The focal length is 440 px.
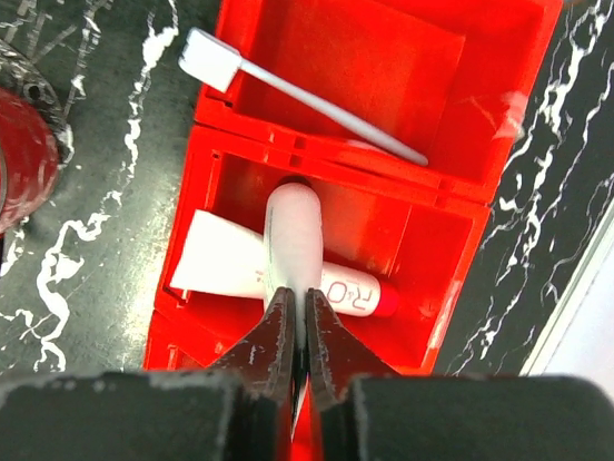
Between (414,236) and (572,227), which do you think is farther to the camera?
(572,227)

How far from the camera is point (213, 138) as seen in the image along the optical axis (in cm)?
25.1

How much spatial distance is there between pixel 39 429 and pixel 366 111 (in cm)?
30.3

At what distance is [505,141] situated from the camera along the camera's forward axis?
10.01 inches

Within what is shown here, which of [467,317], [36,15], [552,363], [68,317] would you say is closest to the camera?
[36,15]

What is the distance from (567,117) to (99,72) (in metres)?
0.349

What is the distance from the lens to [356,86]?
1.003 ft

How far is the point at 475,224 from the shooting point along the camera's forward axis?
26.2 centimetres

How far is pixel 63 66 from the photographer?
26.6 cm

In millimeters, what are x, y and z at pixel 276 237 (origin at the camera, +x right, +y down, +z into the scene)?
(-14, 3, 201)

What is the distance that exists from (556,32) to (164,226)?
0.326 m

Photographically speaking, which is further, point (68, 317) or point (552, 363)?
point (552, 363)

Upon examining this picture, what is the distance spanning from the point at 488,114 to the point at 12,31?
28.7 centimetres

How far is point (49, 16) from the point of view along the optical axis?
0.258 meters

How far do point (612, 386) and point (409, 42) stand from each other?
357 millimetres

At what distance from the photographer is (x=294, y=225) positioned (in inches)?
8.12

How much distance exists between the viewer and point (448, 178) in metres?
0.253

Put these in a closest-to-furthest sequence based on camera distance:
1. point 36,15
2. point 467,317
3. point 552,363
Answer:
point 36,15 → point 467,317 → point 552,363

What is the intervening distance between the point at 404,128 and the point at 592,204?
19.3 centimetres

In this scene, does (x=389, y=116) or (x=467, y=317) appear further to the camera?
(x=467, y=317)

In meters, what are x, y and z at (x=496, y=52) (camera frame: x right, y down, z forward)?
(0.119, -0.111, 0.273)

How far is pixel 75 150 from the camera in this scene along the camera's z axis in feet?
0.911

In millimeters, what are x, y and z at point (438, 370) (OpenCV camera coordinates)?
(116, 123, 378)
